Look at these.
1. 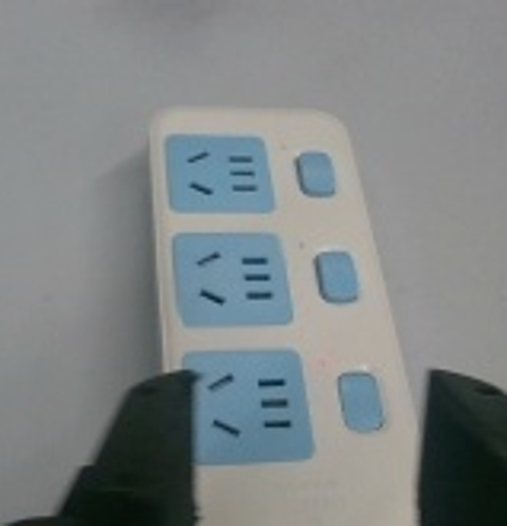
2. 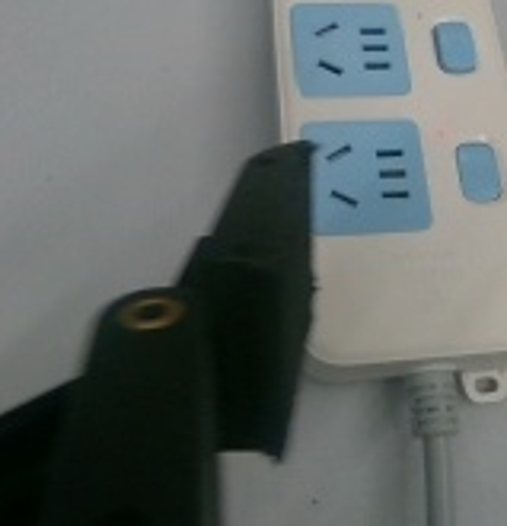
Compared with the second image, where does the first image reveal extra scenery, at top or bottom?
top
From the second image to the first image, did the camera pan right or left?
right
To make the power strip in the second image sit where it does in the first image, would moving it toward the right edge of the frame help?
no
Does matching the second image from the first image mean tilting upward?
no
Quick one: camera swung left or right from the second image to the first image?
right
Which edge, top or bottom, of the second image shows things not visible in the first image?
bottom
